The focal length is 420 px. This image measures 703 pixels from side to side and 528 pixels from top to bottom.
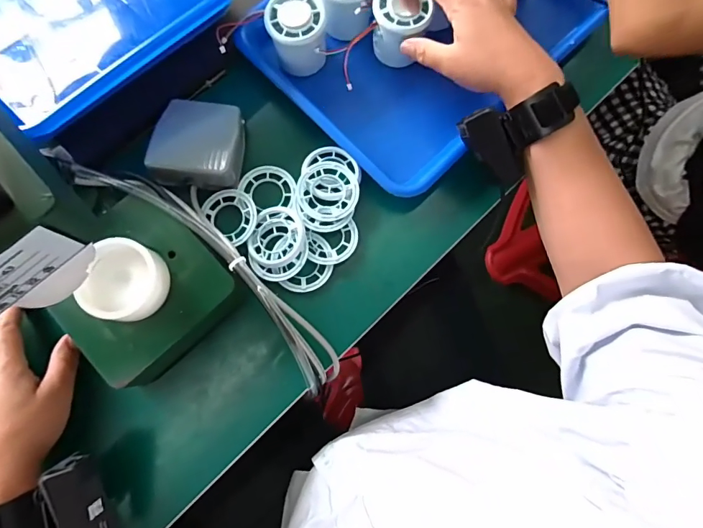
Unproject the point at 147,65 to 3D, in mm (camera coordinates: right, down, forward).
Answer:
(-181, -176, 375)

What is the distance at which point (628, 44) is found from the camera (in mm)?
348

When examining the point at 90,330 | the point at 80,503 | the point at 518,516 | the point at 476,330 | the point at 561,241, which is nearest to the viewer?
the point at 518,516

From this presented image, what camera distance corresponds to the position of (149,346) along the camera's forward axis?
1.105 feet

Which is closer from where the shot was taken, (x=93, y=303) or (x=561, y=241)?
(x=93, y=303)

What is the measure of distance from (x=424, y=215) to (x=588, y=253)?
0.159 meters

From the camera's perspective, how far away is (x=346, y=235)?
40.0 centimetres

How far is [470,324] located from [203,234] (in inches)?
16.19

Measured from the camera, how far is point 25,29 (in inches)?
20.24

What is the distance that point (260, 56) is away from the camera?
1.356 feet

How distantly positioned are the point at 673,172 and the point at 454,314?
0.356 meters

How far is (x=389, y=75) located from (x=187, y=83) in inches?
8.09

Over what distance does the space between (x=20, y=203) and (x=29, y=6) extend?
1.760 feet

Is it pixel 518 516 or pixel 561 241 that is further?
pixel 561 241

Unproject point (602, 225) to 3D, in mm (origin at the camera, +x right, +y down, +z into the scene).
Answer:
(205, -31, 346)

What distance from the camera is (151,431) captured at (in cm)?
38.9

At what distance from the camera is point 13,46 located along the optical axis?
0.508 m

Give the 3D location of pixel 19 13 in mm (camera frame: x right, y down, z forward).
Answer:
(-398, -300, 506)

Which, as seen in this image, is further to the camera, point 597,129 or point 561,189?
point 597,129

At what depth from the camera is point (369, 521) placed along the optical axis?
28.7 cm

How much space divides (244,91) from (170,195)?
15.0cm

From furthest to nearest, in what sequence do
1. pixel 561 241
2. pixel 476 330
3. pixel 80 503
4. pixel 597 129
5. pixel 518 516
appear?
pixel 597 129, pixel 476 330, pixel 561 241, pixel 80 503, pixel 518 516

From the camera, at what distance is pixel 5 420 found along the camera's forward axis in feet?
1.013
